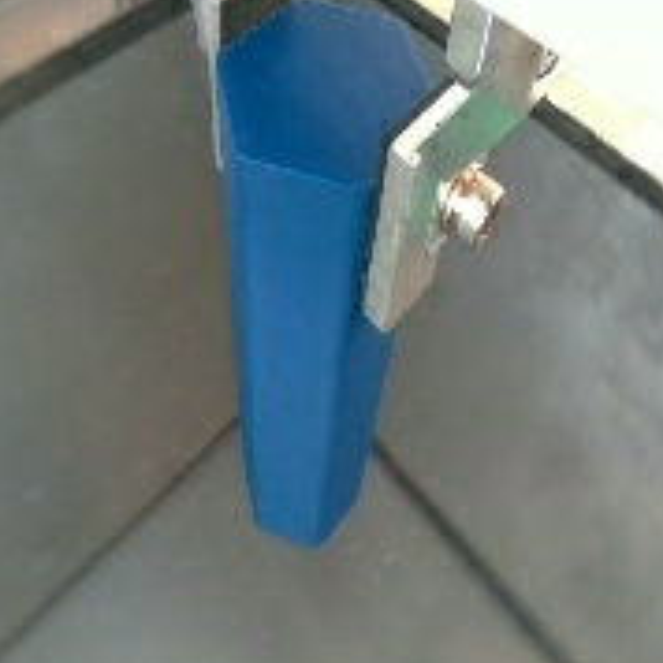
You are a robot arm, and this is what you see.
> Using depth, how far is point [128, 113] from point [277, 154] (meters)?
0.291 m
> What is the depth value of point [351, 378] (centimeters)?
16.1 cm
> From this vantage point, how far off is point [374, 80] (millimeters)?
131 mm
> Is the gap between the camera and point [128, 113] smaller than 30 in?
yes
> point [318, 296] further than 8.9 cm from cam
yes
